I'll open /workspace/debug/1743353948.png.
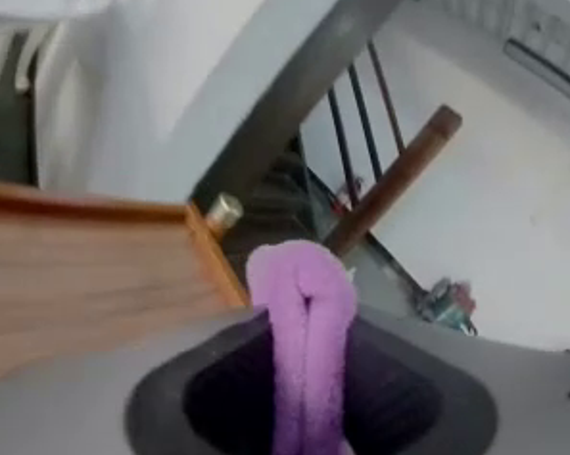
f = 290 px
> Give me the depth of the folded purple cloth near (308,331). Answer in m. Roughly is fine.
0.1
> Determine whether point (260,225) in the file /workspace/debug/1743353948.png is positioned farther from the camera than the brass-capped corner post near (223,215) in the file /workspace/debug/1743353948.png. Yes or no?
Yes.
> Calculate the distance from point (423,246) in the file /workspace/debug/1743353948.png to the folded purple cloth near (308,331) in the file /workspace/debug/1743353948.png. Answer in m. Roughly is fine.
3.0
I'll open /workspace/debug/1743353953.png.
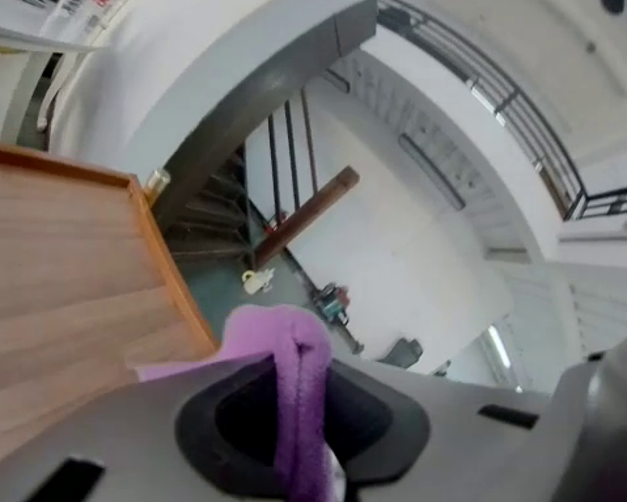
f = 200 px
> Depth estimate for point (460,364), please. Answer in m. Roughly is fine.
2.7
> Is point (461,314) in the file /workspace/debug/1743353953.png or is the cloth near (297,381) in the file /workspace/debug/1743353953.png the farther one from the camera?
point (461,314) in the file /workspace/debug/1743353953.png
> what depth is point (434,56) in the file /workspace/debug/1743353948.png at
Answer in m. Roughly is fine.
2.5
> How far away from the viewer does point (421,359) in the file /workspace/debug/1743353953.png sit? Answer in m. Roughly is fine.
2.8
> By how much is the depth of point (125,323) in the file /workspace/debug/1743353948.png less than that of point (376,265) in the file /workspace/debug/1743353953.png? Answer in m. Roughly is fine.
2.7
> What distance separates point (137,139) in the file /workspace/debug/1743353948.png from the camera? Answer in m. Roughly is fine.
0.4
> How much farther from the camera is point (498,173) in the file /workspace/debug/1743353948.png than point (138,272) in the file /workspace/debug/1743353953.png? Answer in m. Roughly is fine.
2.2
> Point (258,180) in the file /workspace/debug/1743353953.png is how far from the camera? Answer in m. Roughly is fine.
3.1
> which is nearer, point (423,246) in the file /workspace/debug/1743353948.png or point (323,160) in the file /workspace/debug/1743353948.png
point (423,246) in the file /workspace/debug/1743353948.png
